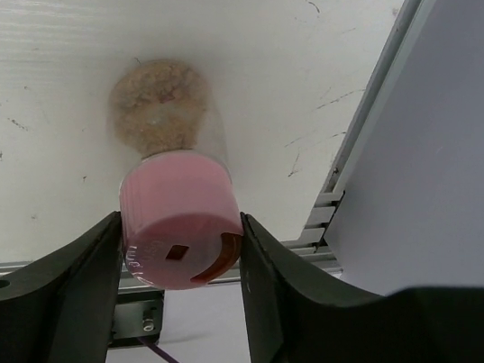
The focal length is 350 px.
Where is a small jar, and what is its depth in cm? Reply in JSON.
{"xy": [180, 212], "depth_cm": 11.9}
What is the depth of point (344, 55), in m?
0.21
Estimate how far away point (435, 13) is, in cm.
21.2
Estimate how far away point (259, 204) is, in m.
0.28
